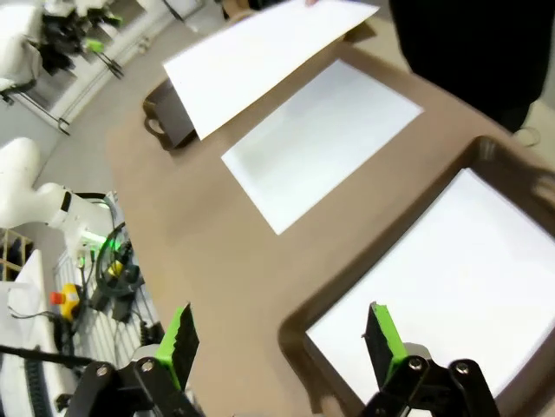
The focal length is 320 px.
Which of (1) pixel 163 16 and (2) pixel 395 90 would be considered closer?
(2) pixel 395 90

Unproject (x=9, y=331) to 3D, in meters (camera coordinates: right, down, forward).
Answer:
(-0.894, 0.384, 0.758)

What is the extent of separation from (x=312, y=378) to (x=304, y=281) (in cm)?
12.4

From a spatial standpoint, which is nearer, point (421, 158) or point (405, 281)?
point (405, 281)

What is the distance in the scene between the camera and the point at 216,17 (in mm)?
2550

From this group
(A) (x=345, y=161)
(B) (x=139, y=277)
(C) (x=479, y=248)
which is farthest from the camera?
(B) (x=139, y=277)

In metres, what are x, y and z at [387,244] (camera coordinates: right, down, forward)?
(0.136, 0.030, 0.353)

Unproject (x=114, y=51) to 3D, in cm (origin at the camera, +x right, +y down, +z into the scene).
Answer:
(-186.9, -200.3, 310.2)

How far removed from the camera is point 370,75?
47.9cm

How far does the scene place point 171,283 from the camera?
0.51m

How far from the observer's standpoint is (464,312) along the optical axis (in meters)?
0.28

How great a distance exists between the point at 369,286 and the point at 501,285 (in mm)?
154

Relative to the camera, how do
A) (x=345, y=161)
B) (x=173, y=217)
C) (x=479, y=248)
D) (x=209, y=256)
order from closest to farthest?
(x=479, y=248), (x=345, y=161), (x=209, y=256), (x=173, y=217)

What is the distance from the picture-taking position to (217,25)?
2466mm

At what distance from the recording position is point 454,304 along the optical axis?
0.956 ft

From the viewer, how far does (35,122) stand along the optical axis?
3.01m

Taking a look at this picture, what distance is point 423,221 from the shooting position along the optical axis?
13.38 inches

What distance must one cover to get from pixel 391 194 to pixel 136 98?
111.34 inches

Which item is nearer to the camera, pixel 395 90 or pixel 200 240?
pixel 395 90

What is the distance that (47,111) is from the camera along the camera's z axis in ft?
9.97

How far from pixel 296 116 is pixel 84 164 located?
282.6 centimetres

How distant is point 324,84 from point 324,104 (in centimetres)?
5.0

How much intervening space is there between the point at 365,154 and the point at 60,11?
64.4 centimetres
